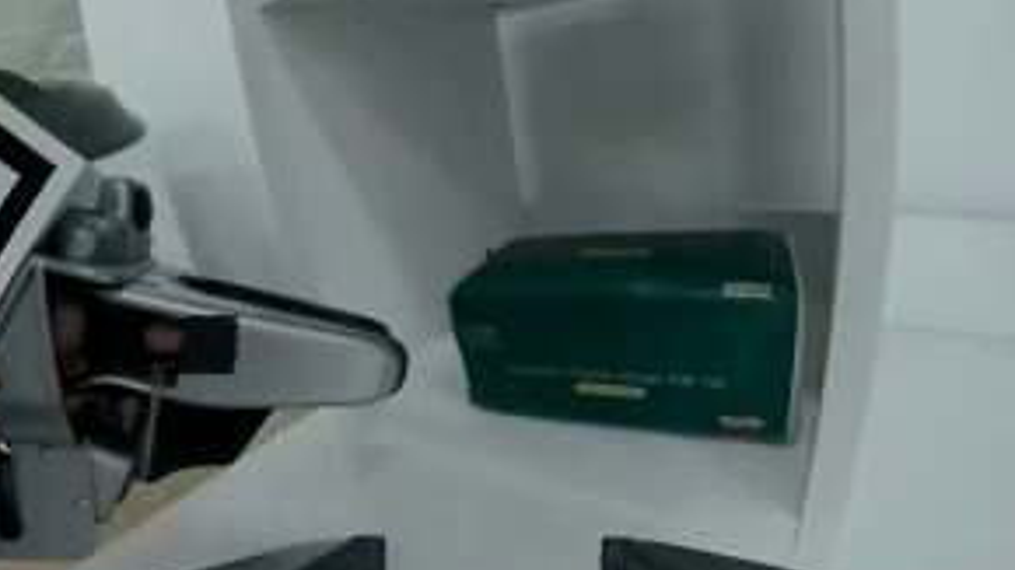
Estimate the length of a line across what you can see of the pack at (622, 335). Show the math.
True size ≈ 16.0 cm
Edges: (453, 335), (799, 335)
Size in the image = 799 − 453 = 346 px
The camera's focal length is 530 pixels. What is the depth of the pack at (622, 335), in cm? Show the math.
Distance = focal length × true size ÷ size in the image = 530 × 16.0 ÷ 346 = 24.5 cm
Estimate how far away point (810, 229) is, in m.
0.356
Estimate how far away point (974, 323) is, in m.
0.298
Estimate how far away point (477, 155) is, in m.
0.414
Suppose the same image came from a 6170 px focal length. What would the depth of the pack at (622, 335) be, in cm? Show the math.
Distance = focal length × true size ÷ size in the image = 6170 × 16.0 ÷ 346 = 285.3 cm
